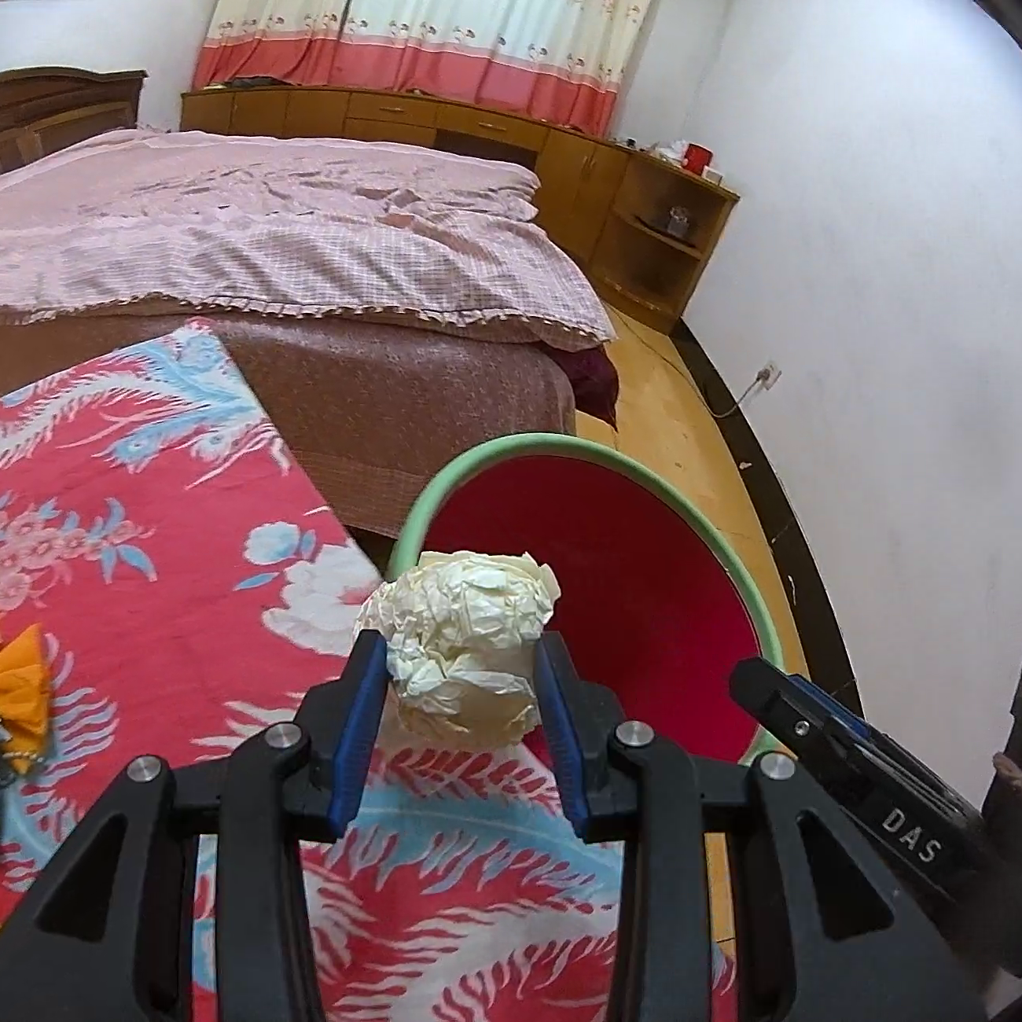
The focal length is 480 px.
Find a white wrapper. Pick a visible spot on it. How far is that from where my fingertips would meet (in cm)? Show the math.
Where the fingertips would meet: at (466, 646), depth ≈ 13.1 cm
White wrapper: at (462, 619), depth ≈ 11.1 cm
Ahead = object depth − fingertip depth = 11.1 − 13.1 = -2.0 cm
Right of the fingertips ≈ -0.1 cm
Down from the fingertips ≈ -1.2 cm
Straight-line distance = √(ahead² + right² + down²) = √((-2.0)² + (-0.1)² + (-1.2)²) = 2.3 cm
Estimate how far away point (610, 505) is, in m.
0.337
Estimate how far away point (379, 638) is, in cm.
10.9
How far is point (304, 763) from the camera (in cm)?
6.9
